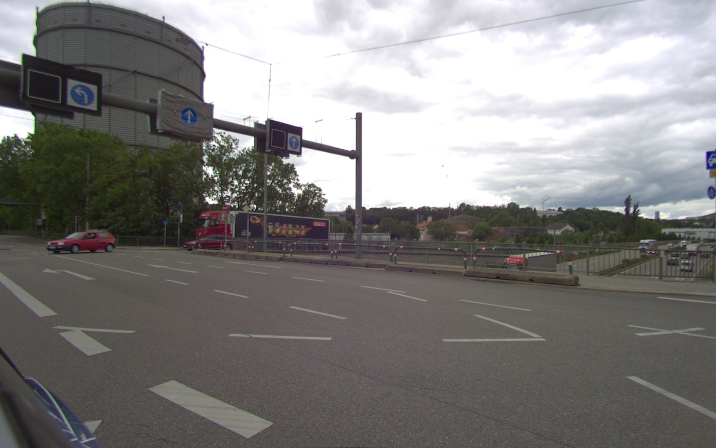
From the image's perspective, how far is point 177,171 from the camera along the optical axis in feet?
146

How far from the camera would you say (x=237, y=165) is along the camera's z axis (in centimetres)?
4538

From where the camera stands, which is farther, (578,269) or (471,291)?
(578,269)

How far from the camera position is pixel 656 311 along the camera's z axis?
752 cm

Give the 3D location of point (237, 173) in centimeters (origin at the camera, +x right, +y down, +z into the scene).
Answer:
(-1433, -596, 4649)

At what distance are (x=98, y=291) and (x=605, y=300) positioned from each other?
12787mm

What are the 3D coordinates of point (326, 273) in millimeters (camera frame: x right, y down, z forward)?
(-1056, 2036, 15279)

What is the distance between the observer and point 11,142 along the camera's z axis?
60566 mm

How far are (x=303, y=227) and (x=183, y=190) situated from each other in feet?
45.8

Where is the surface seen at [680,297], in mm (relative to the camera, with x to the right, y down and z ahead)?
(8211, 1821, 9308)

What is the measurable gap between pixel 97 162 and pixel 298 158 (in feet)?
135

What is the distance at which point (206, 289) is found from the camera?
34.4 feet

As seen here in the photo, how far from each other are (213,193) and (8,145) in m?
37.5

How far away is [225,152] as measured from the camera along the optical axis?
160 feet

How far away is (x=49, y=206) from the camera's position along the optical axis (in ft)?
166

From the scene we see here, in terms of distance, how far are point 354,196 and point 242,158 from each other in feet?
111

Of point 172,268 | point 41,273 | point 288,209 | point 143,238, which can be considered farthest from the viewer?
point 288,209

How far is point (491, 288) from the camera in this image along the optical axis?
36.4ft

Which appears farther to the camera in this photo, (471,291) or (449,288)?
(449,288)

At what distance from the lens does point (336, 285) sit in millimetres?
11276

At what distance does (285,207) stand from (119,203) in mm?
18845

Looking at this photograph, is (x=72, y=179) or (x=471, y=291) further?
(x=72, y=179)

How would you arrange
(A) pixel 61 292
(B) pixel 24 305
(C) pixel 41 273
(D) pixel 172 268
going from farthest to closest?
(D) pixel 172 268, (C) pixel 41 273, (A) pixel 61 292, (B) pixel 24 305
